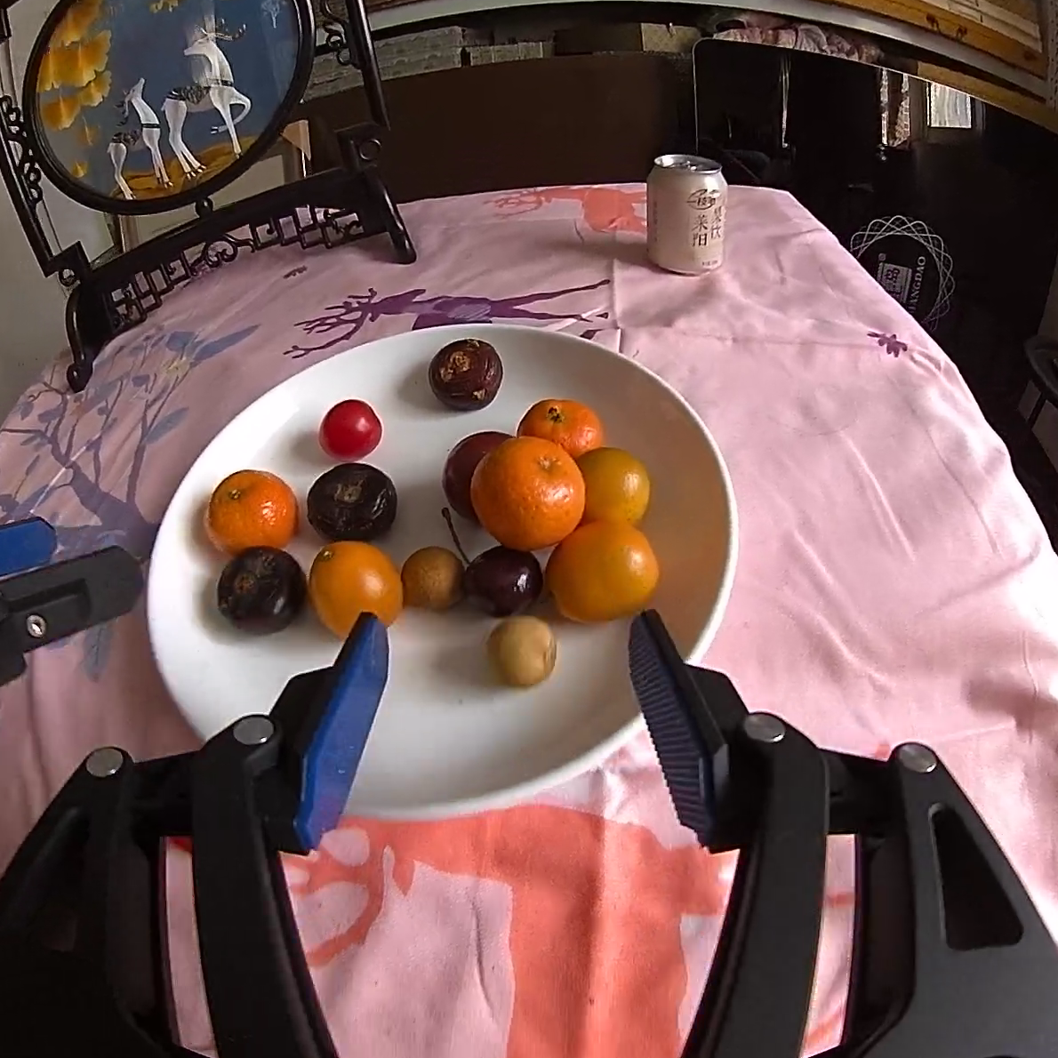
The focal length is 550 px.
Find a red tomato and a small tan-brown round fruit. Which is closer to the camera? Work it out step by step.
Red tomato: pixel (348, 432), depth ≈ 26.4 cm
Small tan-brown round fruit: pixel (521, 649), depth ≈ 17.8 cm
Depths: 17.8 < 26.4
Answer: small tan-brown round fruit
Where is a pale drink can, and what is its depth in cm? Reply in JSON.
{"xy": [685, 188], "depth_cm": 35.0}
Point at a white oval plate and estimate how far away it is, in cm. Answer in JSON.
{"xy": [457, 741], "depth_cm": 17.5}
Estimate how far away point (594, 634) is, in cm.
19.9
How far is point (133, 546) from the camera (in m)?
0.263
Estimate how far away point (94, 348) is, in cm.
46.1
